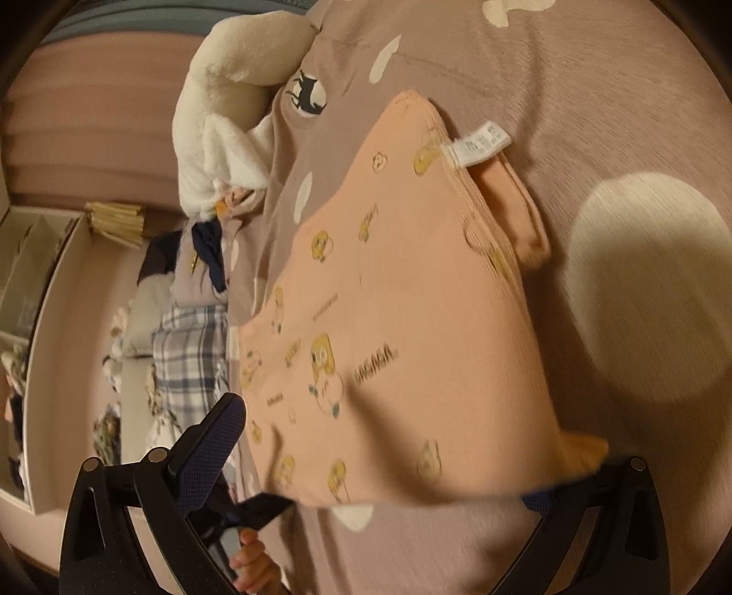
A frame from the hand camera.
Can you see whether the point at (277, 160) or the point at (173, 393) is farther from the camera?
The point at (173, 393).
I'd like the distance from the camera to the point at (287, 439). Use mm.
202mm.
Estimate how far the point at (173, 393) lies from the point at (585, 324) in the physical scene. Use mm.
965mm.
